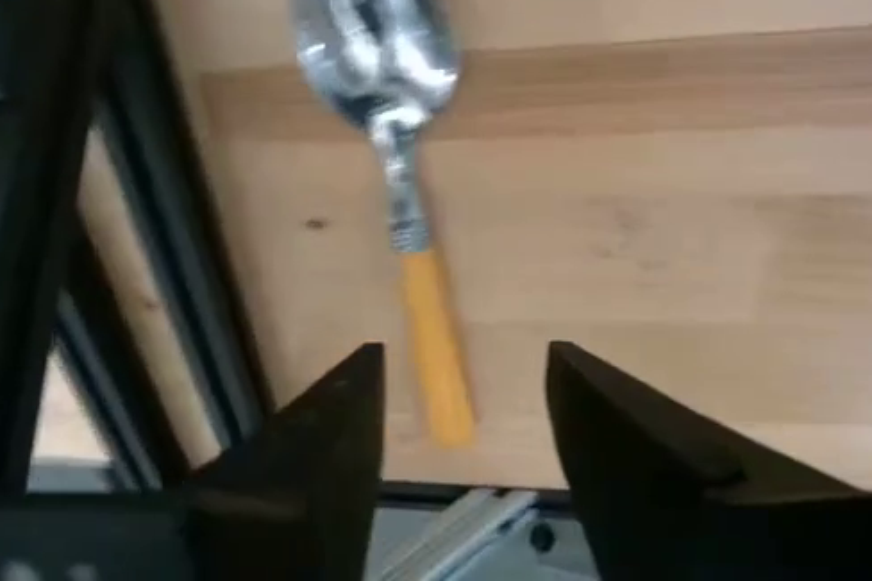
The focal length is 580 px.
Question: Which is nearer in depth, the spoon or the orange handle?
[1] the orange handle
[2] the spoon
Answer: [2]

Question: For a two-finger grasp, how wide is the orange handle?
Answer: 0.7 inches

